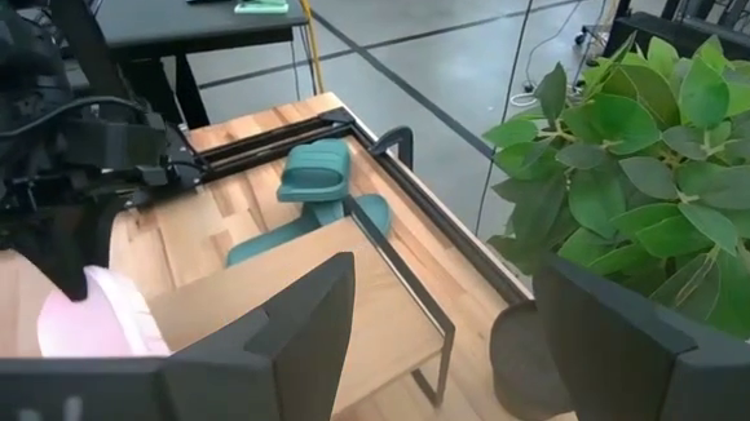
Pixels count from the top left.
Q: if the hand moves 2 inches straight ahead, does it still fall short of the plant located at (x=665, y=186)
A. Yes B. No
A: A
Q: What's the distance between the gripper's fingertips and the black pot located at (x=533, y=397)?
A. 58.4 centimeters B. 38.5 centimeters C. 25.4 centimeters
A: B
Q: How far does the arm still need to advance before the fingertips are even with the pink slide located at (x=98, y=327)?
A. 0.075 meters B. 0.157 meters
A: B
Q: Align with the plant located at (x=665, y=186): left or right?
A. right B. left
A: A
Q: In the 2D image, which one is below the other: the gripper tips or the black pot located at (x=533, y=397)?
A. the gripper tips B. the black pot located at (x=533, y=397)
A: B
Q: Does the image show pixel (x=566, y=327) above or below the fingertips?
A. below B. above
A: A
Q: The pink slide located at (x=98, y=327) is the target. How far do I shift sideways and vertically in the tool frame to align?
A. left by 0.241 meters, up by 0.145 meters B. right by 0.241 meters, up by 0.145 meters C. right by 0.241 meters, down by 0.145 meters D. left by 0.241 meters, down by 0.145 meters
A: D
